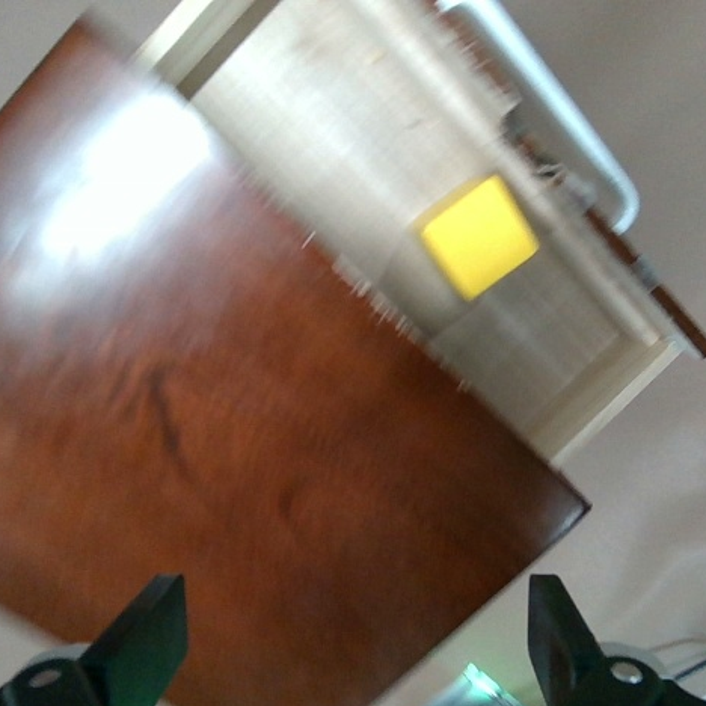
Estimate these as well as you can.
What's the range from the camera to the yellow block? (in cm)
around 34.1 centimeters
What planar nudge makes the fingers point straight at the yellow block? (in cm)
right: 5.9 centimeters / up: 12.4 centimeters
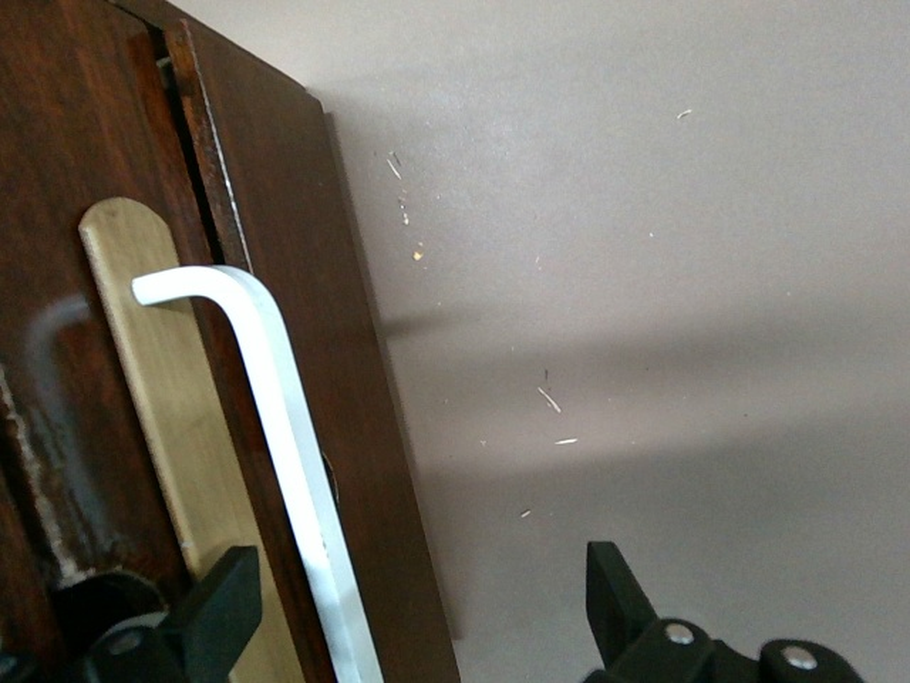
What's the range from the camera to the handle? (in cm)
around 13.2 centimeters
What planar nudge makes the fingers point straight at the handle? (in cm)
left: 4.1 centimeters / up: 7.6 centimeters
